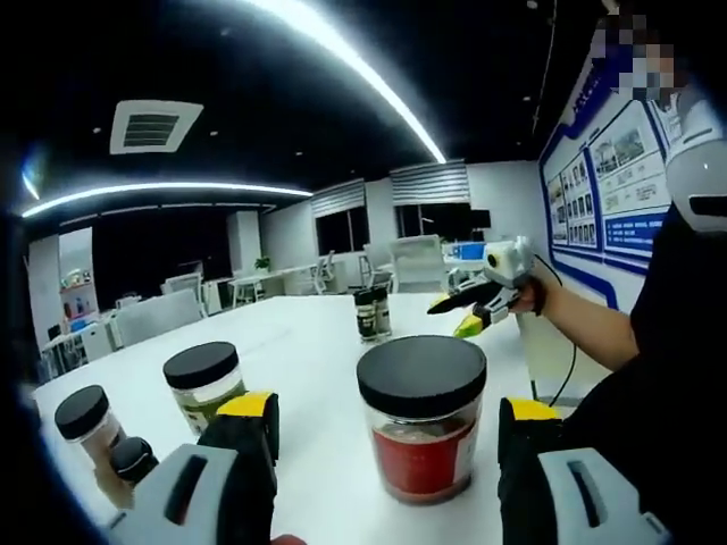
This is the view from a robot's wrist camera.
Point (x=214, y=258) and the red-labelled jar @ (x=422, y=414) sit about 19.9ft from each other.
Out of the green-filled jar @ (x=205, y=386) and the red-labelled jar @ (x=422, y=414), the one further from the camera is the green-filled jar.
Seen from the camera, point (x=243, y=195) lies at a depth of 14.5ft.
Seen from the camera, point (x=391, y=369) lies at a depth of 0.5ft.
